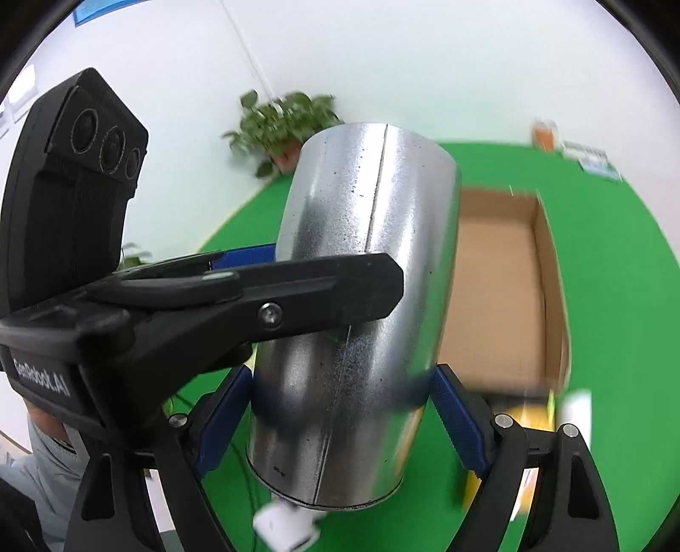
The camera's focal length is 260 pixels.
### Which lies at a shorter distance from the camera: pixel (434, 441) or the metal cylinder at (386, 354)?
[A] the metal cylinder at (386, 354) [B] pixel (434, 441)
A

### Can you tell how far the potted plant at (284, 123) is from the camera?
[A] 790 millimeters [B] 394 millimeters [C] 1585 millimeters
A

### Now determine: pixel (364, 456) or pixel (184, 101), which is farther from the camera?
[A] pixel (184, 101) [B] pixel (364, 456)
A

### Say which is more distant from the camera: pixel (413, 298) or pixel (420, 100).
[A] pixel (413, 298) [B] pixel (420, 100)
B

